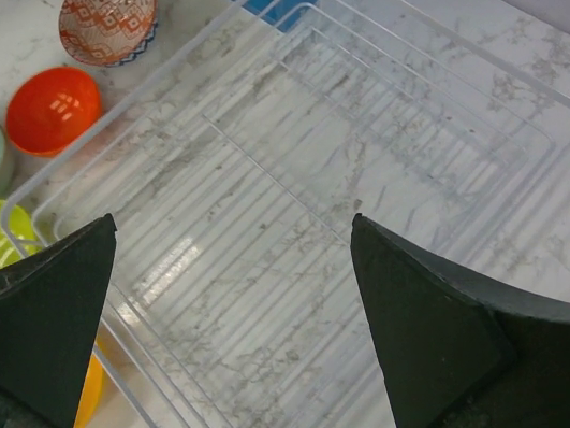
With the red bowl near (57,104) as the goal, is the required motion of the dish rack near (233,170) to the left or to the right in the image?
Left.
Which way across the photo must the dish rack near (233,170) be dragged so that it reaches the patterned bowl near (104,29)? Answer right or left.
Left.
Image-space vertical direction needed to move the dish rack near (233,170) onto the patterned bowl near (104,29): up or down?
Up.
